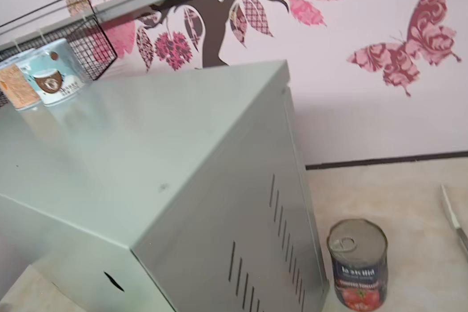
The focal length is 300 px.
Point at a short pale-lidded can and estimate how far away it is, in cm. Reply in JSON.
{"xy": [355, 239], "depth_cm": 39.7}
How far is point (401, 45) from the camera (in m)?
0.55
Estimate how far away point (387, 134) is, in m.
0.64
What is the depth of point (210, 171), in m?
0.20
